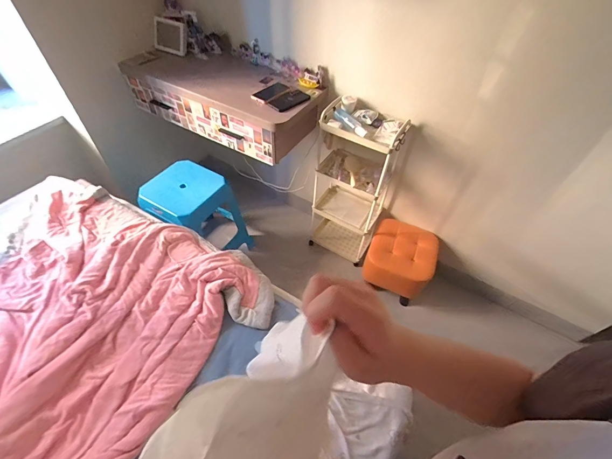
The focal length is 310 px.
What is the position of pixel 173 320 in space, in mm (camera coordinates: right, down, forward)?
(-357, 245, 826)

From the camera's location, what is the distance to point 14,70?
1228mm

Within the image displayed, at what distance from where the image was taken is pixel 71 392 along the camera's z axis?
0.710m

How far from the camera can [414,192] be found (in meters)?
1.342

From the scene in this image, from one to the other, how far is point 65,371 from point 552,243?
1.600 metres

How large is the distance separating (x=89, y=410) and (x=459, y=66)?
1.427m

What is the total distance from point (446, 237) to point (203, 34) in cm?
136.9

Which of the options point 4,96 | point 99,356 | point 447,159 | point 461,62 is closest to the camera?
point 99,356

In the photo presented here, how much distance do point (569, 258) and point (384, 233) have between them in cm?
70.0

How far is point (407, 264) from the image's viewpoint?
4.282 feet

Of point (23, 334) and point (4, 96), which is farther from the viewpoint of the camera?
point (4, 96)

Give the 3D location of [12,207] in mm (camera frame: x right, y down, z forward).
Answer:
(-975, -74, 1021)

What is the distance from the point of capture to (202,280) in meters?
0.886

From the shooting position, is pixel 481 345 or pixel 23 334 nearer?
pixel 23 334

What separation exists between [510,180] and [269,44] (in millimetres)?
1047

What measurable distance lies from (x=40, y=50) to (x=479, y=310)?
206.4cm

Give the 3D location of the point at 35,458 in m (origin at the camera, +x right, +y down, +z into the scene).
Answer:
(-0.562, 0.476, 0.639)

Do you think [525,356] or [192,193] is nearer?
[192,193]

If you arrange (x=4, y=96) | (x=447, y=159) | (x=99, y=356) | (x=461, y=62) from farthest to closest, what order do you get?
(x=4, y=96)
(x=447, y=159)
(x=461, y=62)
(x=99, y=356)

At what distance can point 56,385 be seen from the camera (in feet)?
2.309

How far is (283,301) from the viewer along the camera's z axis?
91.8cm

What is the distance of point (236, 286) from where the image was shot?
893mm

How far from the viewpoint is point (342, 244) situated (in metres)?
1.646
